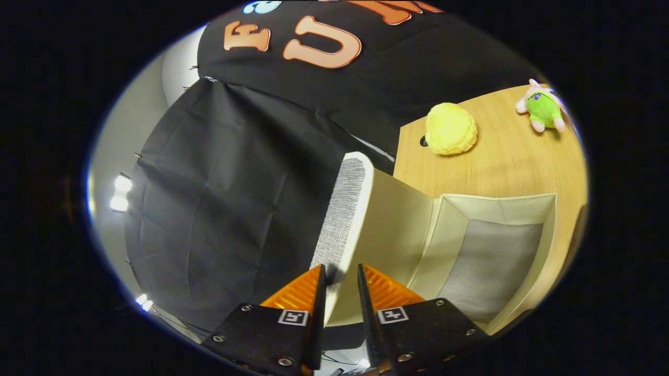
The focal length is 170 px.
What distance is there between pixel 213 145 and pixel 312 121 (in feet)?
1.896

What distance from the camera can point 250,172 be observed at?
78.6 centimetres

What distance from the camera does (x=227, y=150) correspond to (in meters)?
0.735

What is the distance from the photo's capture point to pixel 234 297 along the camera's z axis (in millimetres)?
682

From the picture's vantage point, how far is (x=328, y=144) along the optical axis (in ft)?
3.054

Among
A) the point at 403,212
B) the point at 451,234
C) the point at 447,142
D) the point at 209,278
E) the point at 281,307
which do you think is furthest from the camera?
the point at 209,278

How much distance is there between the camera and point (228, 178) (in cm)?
75.2

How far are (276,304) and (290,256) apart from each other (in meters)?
0.866

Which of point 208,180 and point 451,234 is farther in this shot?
point 208,180

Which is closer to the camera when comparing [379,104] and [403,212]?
[403,212]

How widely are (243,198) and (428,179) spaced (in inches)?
32.37

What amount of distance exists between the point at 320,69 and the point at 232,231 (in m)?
0.995

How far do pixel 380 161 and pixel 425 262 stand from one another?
0.940 metres

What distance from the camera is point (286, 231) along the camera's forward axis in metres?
0.852

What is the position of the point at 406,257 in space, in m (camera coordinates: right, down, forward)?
(0.092, 0.099, 0.209)

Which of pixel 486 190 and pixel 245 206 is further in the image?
pixel 245 206

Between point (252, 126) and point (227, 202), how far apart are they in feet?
1.568

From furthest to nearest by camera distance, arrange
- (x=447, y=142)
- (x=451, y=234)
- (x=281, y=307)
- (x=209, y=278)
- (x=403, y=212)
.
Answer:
(x=209, y=278) → (x=447, y=142) → (x=451, y=234) → (x=403, y=212) → (x=281, y=307)

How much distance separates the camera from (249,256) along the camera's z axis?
2.489 ft

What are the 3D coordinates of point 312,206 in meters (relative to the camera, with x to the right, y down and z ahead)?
(-0.144, 0.072, 0.909)

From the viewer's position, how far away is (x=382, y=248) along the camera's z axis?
0.177 metres

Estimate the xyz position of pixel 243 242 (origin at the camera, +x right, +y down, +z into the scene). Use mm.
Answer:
(-495, 280, 756)

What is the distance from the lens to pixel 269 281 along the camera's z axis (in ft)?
2.583
